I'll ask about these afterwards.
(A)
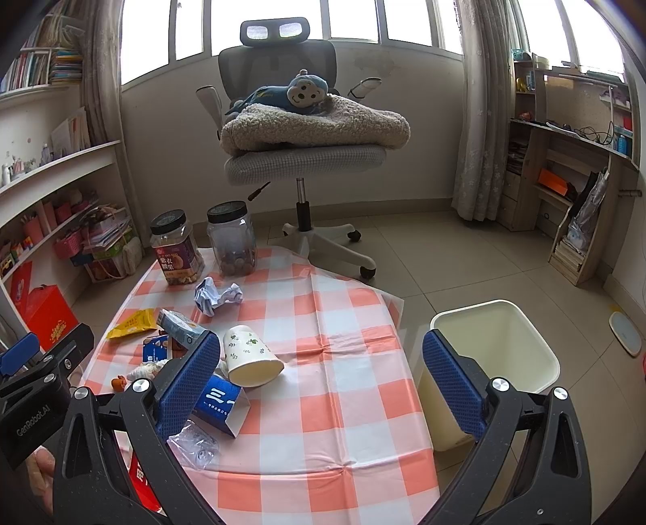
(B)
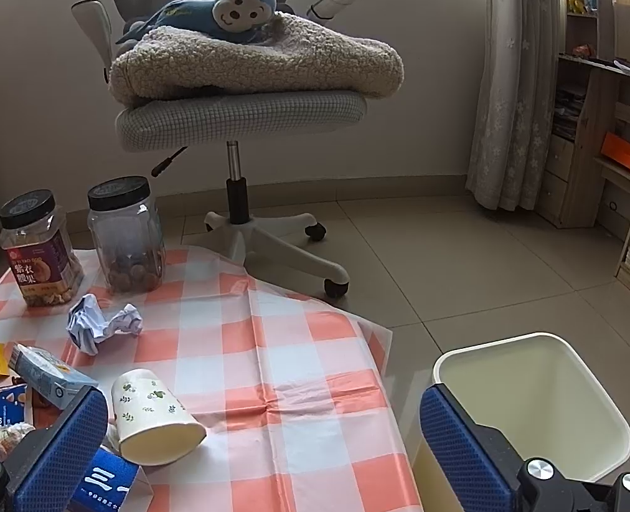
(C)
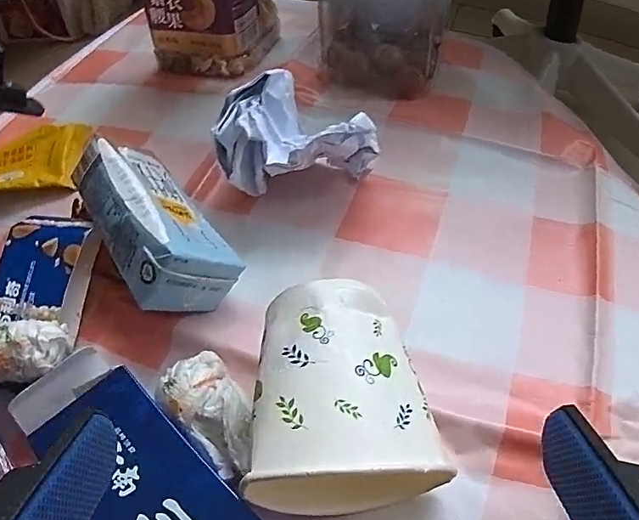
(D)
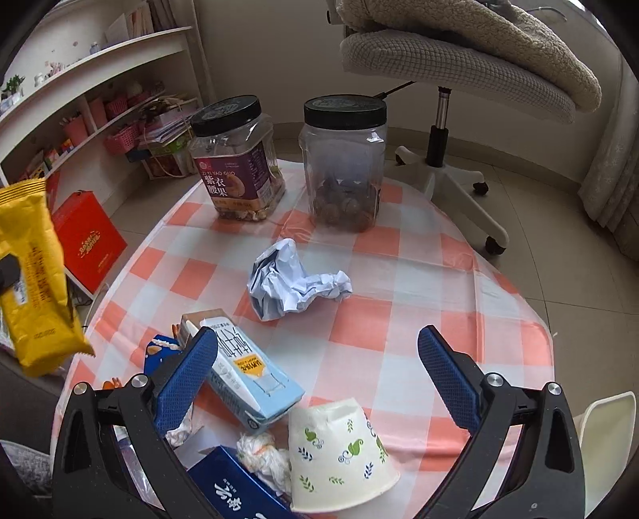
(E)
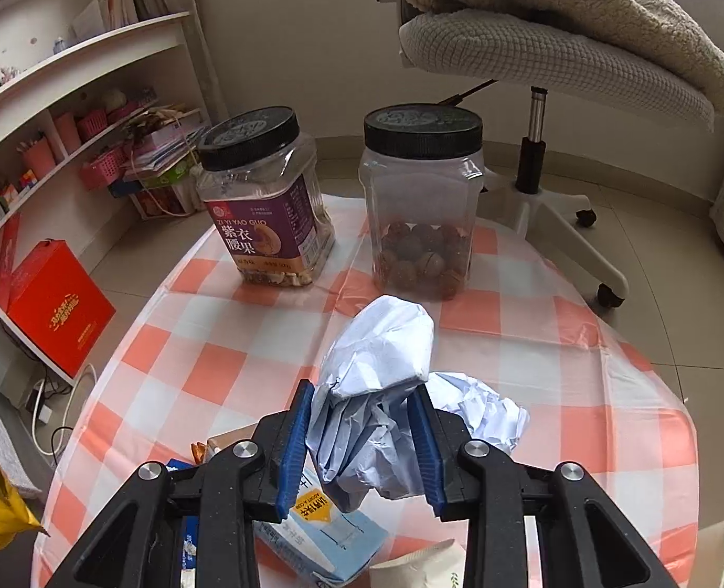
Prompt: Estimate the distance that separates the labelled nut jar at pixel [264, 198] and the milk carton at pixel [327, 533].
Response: Roughly 0.246 m

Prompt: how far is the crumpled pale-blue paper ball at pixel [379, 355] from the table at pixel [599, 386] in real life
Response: Roughly 0.232 m

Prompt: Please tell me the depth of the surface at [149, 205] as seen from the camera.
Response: Roughly 1.087 m

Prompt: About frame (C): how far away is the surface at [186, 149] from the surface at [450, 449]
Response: Roughly 0.269 m

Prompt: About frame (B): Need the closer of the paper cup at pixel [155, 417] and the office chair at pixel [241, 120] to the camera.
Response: The paper cup

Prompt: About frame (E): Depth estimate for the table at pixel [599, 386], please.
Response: Roughly 0.210 m

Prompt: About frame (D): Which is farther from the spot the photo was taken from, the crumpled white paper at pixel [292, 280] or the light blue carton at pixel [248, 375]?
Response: The crumpled white paper

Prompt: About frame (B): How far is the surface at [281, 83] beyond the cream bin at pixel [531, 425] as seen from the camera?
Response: Roughly 0.135 m

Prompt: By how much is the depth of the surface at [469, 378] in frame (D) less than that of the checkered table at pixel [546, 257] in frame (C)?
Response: 0.218 m

